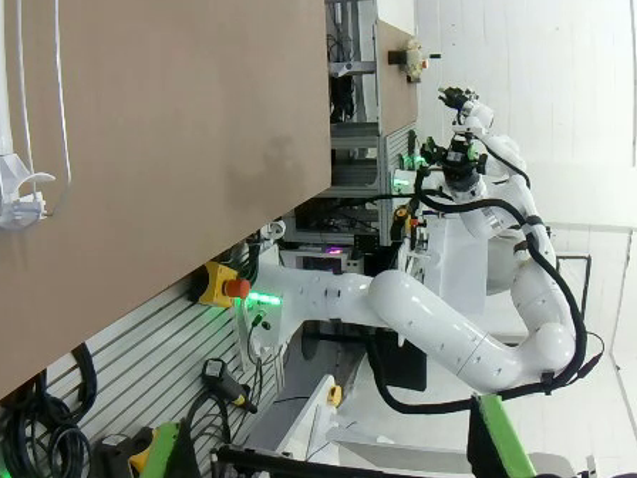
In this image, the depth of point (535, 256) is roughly 3.4 feet.
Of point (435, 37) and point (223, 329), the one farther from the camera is point (435, 37).
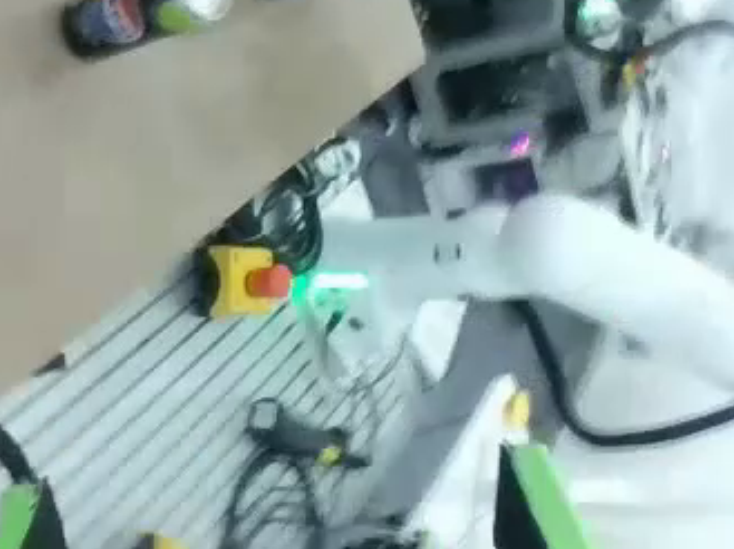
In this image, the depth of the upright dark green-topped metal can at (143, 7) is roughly 1.8 feet.
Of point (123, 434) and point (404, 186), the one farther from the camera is point (404, 186).
